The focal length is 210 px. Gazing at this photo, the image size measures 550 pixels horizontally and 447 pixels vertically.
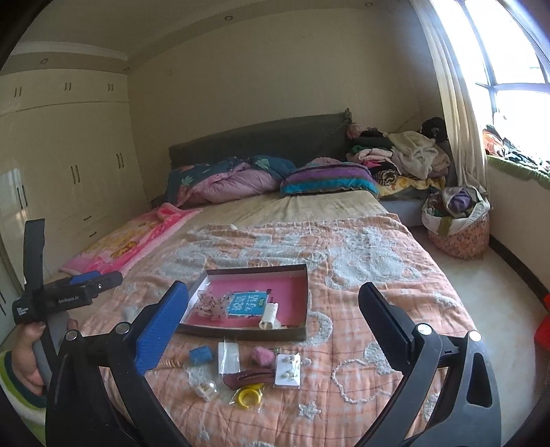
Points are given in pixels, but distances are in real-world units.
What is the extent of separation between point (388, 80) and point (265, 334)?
2.668m

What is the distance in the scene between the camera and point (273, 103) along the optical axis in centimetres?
211.6

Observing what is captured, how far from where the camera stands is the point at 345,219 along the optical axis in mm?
827

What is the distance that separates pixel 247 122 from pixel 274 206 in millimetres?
1520

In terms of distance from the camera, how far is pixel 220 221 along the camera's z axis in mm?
1152

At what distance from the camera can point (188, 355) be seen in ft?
1.142

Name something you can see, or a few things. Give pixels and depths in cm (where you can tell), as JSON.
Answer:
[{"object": "pink floor", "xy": [303, 292]}, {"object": "earring card", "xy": [287, 370], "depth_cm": 29.0}, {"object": "full basket", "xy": [457, 224]}]

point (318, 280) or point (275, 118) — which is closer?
point (318, 280)

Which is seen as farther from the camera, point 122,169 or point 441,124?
point 122,169

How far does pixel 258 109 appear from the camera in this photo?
85.29 inches

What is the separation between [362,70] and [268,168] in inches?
68.13

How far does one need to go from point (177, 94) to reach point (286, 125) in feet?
5.080

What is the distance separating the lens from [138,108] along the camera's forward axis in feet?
7.414

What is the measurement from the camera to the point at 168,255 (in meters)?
0.812

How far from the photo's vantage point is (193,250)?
0.824 meters

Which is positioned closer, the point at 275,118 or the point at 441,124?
the point at 441,124

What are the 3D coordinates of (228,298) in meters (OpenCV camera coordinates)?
(-0.107, 0.176, 0.478)

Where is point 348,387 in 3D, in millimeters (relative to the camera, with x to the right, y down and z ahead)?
(118, 258, 247)
